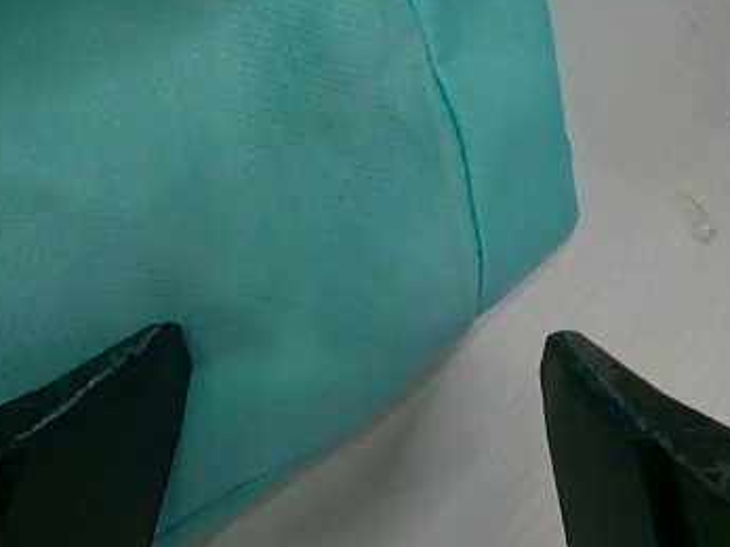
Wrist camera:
I'd like to know how much farther the surface at (447, 457) is than the surface at (91, 148) from where the camera is.
4.6 centimeters
Report the point-to-point distance between the surface at (455, 356) and the surface at (703, 70).
8.5 centimeters
In this image, which is closer: the surface at (455, 356) or the surface at (5, 11)?
the surface at (5, 11)
How far apart are the surface at (470, 295) and the surface at (447, 457) in real space, point to point?
4.0 centimeters
The surface at (390, 463) and the surface at (5, 11): distance?
11.4 centimeters
